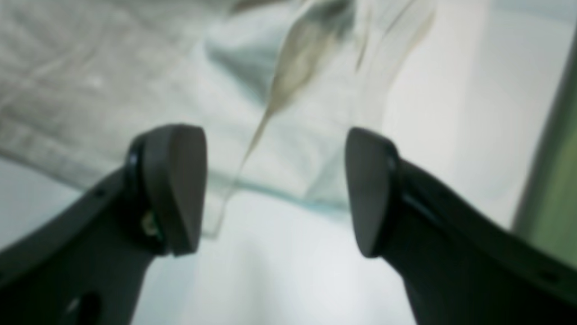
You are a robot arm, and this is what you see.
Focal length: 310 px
what depth is pixel column 14, row 17 at
Answer in cm. Just the number.
14.8
what depth is pixel column 186, row 138 at
Answer in cm. Just the number.
9.3
what depth is pixel column 470, row 308 at
Answer in cm. Just the number.
6.2
what depth is pixel column 328, row 211 at
Answer in cm. Just the number.
20.9
what depth is pixel column 164, row 89 at
Answer in cm. Just the number.
17.3
